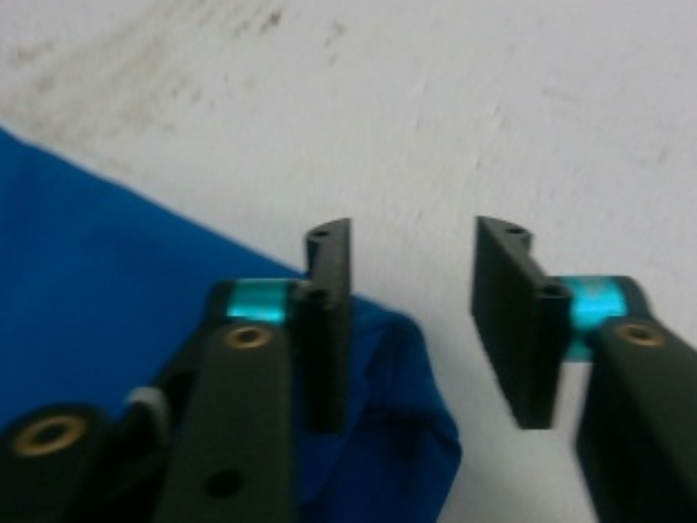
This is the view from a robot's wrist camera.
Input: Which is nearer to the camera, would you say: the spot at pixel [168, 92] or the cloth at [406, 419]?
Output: the cloth at [406, 419]
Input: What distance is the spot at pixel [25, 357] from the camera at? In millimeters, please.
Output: around 131 millimeters
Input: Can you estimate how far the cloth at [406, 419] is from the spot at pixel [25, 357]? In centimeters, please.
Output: around 10.3 centimeters
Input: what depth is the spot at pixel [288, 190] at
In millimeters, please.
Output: around 162 millimeters
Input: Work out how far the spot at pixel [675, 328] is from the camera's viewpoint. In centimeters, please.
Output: around 12.1 centimeters
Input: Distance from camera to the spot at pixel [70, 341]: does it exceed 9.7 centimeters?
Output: yes
